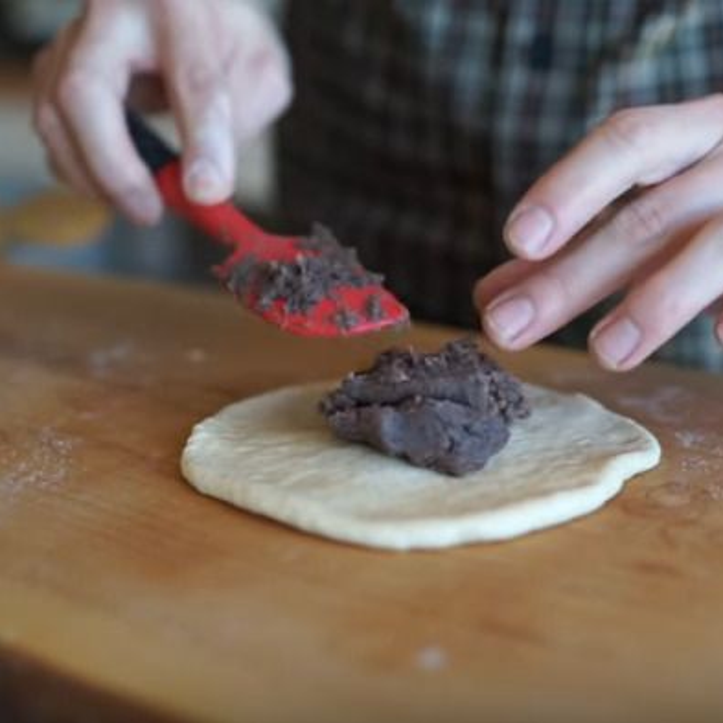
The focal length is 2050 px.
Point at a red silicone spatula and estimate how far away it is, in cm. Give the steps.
Location: (276, 262)
Edges: (126, 118), (387, 328)
Size in the image = √((387 − 126)² + (328 − 118)²) = 335 px
Physical size ≈ 9.2 cm
Depth = focal length × physical size ÷ size in the image = 2050 × 9.2 ÷ 335 = 56.3 cm
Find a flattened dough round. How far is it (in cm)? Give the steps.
Location: (401, 493)
Edges: (181, 468), (655, 464)
Size in the image = √((655 − 181)² + (468 − 464)²) = 474 px
Physical size ≈ 12.2 cm
Depth = focal length × physical size ÷ size in the image = 2050 × 12.2 ÷ 474 = 52.8 cm
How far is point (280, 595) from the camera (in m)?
0.47
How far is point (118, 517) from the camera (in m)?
0.51
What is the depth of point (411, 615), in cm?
46.3
